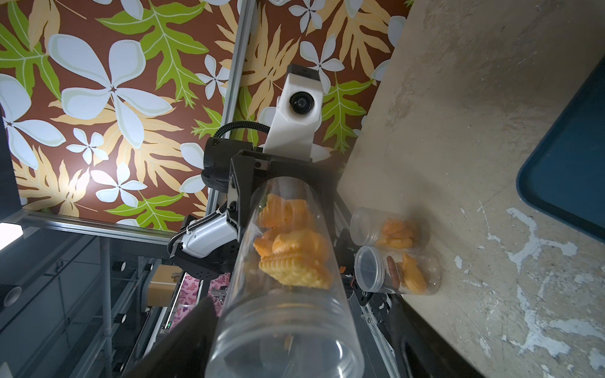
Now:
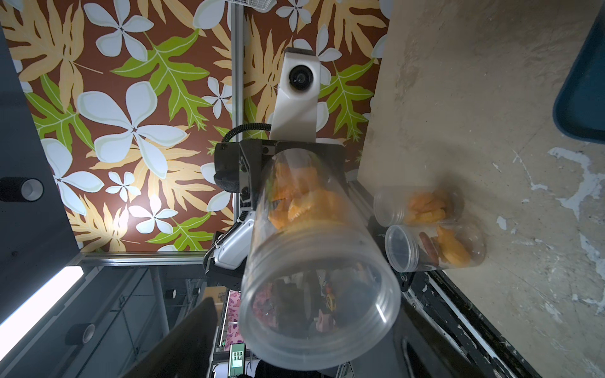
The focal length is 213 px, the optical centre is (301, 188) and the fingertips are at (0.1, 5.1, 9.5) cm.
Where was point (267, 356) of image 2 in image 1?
out of view
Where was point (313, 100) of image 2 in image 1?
[312, 125]
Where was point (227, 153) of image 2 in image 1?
[218, 151]
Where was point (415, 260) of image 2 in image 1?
[380, 283]
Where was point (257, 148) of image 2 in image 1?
[250, 166]
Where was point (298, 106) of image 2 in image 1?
[296, 131]
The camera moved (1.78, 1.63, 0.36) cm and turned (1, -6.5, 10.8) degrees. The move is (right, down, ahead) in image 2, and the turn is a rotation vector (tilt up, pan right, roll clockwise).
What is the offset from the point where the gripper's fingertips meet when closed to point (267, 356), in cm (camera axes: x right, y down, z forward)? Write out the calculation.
In image 1: out of view, so can't triangulate
Estimated depth ≈ 8.3 cm
Right of the camera ≈ -1.3 cm
Down from the camera ≈ 6.1 cm
Offset = (right, down, depth) - fingertips = (-1.3, 6.1, 8.3) - (0.1, 5.1, 9.5) = (-1.4, 1.0, -1.2) cm
Between the fingers? yes
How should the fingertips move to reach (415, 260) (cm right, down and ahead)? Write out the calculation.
In image 1: (380, 283)
Lens distortion: small, but non-square pixels can throw off triangulation
Estimated depth ≈ 29.3 cm
Right of the camera ≈ 15.8 cm
Down from the camera ≈ 9.3 cm
Offset = (right, down, depth) - fingertips = (15.8, 9.3, 29.3) - (0.1, 5.1, 9.5) = (15.7, 4.2, 19.8) cm
Between the fingers? no
